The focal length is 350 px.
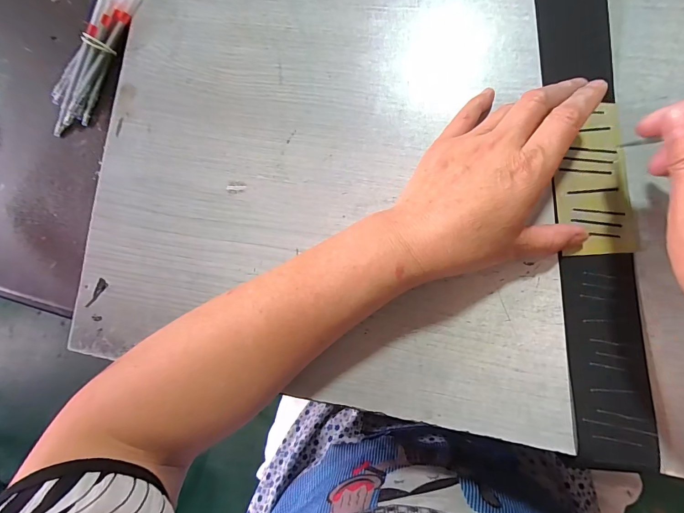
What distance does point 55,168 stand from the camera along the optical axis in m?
0.320

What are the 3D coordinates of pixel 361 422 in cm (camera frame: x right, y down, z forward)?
(2.4, 19.0, 40.6)

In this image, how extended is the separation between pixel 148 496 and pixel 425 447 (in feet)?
0.840

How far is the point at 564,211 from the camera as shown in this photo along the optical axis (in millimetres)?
247

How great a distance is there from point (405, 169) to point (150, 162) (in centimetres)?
20.8

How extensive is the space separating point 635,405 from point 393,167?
23.4cm

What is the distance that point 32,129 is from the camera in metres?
0.325

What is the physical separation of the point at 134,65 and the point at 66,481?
11.89 inches

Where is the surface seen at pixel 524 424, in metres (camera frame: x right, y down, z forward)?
(0.127, 0.116, 0.238)

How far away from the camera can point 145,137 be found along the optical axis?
0.304 metres

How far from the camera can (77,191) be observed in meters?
0.319

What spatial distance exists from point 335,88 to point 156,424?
262 mm

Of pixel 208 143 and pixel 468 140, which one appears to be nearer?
pixel 468 140

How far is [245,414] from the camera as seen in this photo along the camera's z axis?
0.226 meters

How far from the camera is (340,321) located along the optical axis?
219 millimetres

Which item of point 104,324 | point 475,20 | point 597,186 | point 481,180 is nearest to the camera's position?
point 481,180

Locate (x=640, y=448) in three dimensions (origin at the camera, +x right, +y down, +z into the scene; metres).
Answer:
(0.197, 0.126, 0.222)

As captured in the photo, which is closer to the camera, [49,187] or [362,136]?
[362,136]

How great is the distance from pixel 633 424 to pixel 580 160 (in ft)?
0.603

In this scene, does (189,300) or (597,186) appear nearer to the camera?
(597,186)

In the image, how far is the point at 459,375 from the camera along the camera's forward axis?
0.250 metres

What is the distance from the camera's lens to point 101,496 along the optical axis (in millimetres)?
182

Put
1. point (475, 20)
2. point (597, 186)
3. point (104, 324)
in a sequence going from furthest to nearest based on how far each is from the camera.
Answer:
point (104, 324), point (475, 20), point (597, 186)
